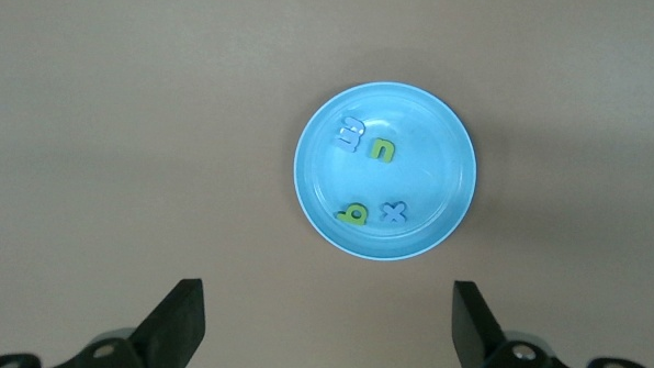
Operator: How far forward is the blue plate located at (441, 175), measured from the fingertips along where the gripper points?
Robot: roughly 320 mm
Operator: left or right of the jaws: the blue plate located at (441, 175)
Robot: right
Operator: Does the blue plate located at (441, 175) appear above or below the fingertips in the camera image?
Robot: above
